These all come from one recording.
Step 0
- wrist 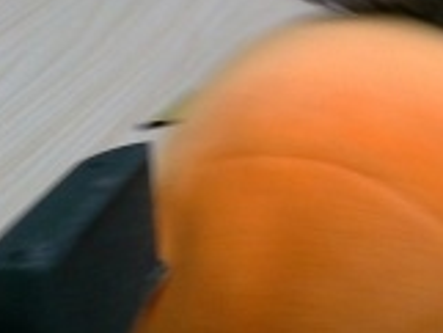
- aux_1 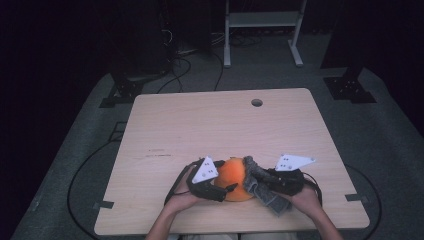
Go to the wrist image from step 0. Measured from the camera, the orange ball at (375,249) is 88 mm away.
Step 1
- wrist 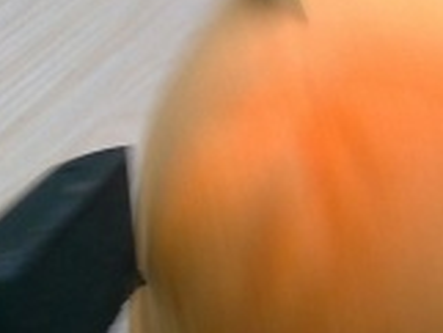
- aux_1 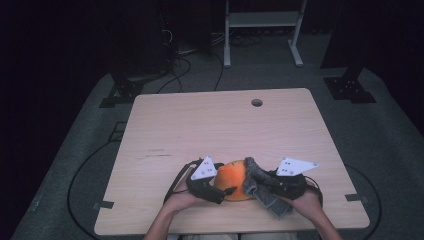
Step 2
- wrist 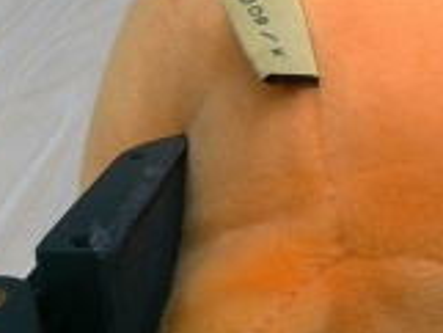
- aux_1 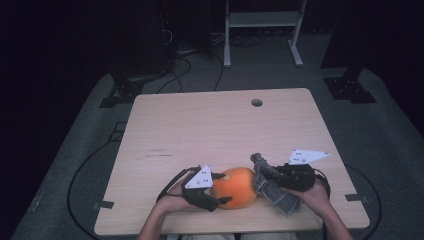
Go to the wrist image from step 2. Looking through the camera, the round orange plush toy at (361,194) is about 72 mm away.
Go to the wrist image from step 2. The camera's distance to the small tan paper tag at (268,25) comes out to 80 mm.
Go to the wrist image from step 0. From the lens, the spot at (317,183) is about 92 mm away.
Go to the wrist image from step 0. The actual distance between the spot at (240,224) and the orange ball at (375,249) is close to 22 mm.
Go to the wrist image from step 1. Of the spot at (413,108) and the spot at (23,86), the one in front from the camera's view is the spot at (413,108).
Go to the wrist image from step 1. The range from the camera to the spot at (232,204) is 86 mm.
